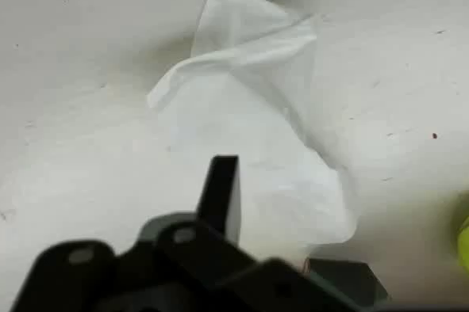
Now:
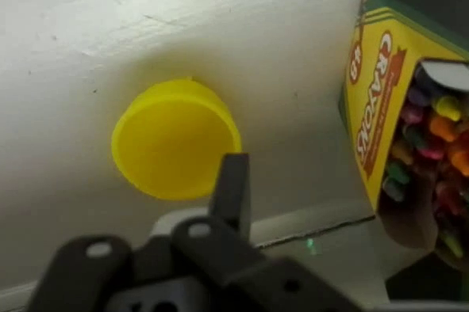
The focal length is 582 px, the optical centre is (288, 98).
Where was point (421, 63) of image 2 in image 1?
out of view
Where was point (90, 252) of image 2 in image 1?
on the gripper
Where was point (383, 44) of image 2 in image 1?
hidden
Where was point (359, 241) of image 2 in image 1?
out of view
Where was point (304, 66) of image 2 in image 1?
hidden
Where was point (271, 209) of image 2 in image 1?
out of view
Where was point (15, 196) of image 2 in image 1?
out of view
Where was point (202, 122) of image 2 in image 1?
out of view
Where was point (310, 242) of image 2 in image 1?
out of view
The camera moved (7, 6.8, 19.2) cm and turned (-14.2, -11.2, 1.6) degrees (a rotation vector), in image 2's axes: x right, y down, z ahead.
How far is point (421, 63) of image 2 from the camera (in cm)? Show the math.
In image 1: out of view, so can't triangulate
Depth ~ 20.4 cm
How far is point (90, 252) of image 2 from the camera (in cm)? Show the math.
In image 1: it moves with the camera, so can't triangulate
Depth ~ 10.7 cm
